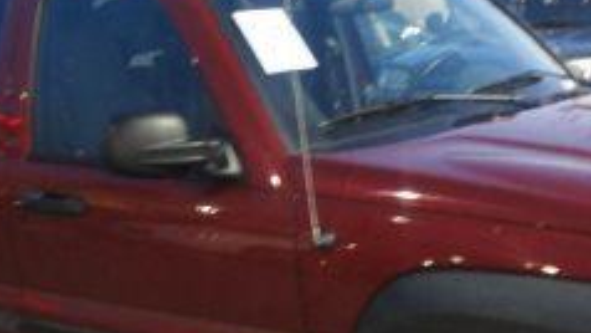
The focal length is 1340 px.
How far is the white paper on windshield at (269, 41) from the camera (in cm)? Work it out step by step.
Endpoints: (232, 13), (316, 66)
True span ≈ 27.2 cm
Apparent span = √((316 − 232)² + (66 − 13)²) = 99 px
Distance from the camera = focal length × true span ÷ apparent span = 1340 × 27.2 ÷ 99 = 368.2 cm
